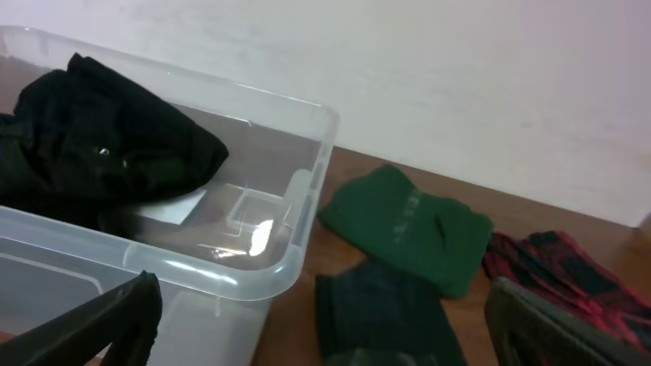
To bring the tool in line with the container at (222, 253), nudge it left.
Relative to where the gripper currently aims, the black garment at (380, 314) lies 45mm right and 130mm down.
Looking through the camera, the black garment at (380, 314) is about 257mm away.
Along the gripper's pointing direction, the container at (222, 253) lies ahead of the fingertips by 189mm.
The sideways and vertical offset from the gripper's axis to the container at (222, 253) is 98mm left and 125mm down.
